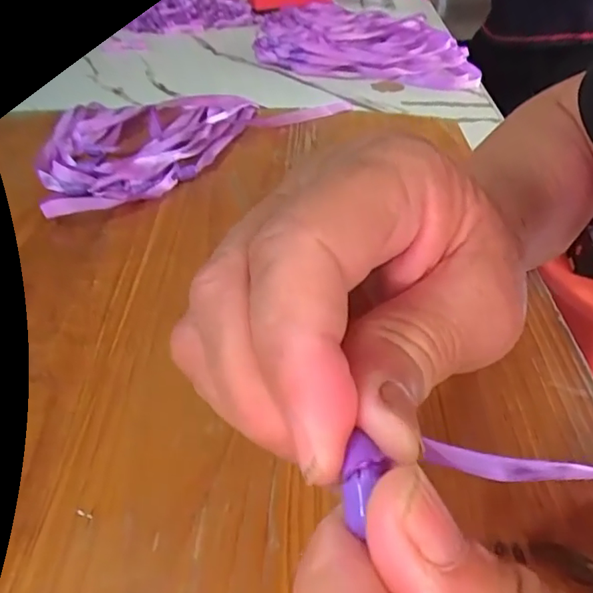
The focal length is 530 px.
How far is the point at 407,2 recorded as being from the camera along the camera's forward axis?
3.420 feet

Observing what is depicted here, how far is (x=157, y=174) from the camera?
36.6 centimetres

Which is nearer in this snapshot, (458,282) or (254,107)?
(458,282)

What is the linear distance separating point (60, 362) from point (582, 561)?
0.223 metres

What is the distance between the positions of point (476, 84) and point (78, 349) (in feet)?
1.929

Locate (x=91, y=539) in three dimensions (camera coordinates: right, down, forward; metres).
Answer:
(-0.070, 0.083, 0.179)

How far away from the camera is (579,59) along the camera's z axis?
1018mm

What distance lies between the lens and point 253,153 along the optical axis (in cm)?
40.0

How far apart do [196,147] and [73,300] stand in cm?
18.6

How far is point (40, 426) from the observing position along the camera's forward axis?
21.8 cm

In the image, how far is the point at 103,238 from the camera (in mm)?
319

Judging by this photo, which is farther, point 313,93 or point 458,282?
point 313,93

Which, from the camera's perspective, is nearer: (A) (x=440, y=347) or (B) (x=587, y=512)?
(A) (x=440, y=347)

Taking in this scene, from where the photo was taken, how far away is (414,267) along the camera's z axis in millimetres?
127

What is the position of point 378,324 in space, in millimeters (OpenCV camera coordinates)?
(18, 6, 114)

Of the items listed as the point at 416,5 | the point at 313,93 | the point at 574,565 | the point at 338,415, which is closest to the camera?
the point at 338,415

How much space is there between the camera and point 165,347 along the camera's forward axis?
24.1cm

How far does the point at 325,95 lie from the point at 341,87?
0.029m

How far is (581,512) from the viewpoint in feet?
0.616

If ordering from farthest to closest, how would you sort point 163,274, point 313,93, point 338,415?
point 313,93 > point 163,274 > point 338,415

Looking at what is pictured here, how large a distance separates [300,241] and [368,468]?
0.043 metres

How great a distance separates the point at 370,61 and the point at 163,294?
54.3cm

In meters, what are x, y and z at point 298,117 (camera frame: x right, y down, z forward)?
(0.002, -0.152, 0.448)
